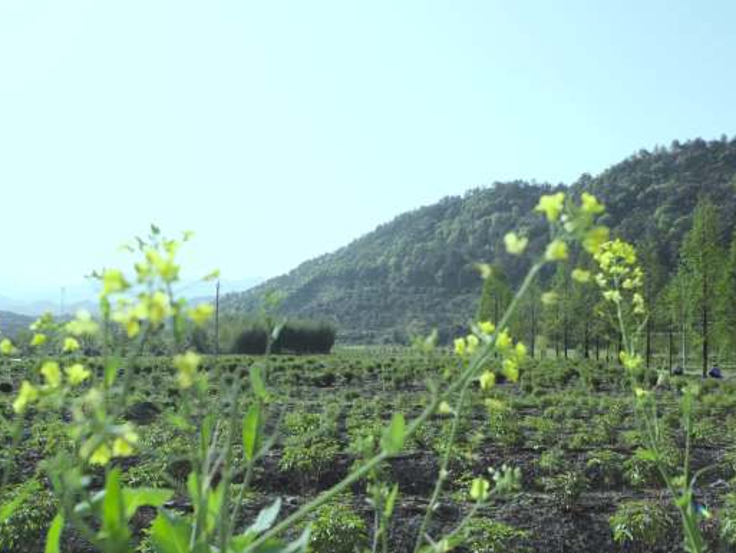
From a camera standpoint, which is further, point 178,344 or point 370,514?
point 370,514

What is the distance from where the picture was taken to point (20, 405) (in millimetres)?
1353

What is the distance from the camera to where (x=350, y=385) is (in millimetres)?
23014

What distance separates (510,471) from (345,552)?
14.1 ft

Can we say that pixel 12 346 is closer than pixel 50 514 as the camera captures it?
Yes

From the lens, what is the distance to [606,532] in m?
6.52

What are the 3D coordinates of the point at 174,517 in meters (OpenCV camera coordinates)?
(-0.44, 0.54, 1.65)

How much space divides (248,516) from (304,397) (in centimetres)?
1254

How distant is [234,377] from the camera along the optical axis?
4.63 feet

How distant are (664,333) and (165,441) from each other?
32614mm

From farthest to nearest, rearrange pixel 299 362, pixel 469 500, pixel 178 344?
pixel 299 362, pixel 469 500, pixel 178 344

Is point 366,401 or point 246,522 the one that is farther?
point 366,401

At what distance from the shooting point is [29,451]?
31.4 ft

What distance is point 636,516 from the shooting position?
6.20 meters

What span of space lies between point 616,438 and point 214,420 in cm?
1013

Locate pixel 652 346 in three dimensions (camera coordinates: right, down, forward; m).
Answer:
(14.90, 3.69, 36.75)

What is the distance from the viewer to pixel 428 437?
9827 mm

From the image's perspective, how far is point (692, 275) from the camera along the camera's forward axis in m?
29.6

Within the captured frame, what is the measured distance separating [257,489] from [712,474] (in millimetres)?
5724

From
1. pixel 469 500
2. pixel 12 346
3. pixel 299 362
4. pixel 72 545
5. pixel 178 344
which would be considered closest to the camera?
pixel 178 344

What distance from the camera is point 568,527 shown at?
6561 millimetres

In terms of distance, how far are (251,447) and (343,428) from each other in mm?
10552

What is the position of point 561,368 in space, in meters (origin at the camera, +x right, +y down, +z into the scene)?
(7.23, 3.43, 26.35)
